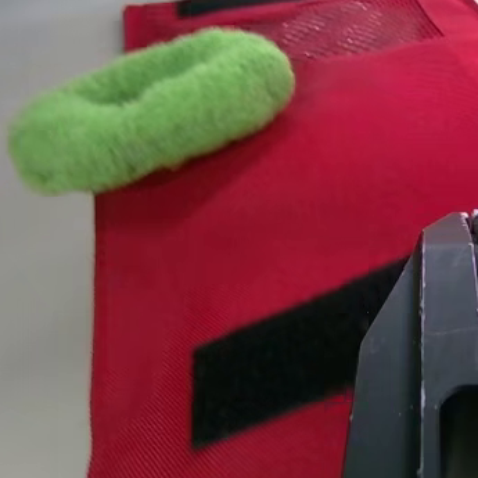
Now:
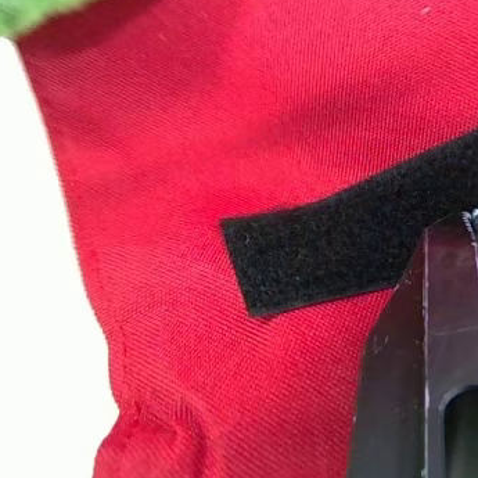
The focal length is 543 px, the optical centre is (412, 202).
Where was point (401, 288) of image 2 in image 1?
on the gripper
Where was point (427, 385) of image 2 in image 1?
on the gripper
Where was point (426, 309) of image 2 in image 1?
on the gripper
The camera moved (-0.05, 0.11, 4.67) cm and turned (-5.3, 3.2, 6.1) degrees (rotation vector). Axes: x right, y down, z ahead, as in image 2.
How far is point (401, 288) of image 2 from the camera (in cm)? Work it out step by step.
Same point in image 1: it moves with the camera, so can't triangulate
Estimated depth ≈ 7.2 cm
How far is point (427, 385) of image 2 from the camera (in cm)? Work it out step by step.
Same point in image 1: it moves with the camera, so can't triangulate
Estimated depth ≈ 5.8 cm
